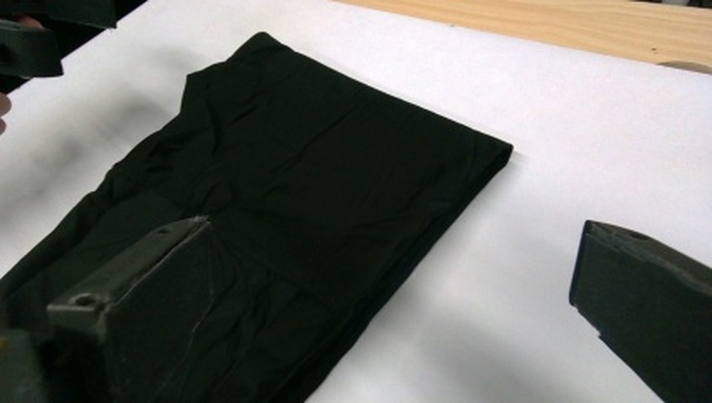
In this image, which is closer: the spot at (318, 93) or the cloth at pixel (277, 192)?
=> cloth at pixel (277, 192)
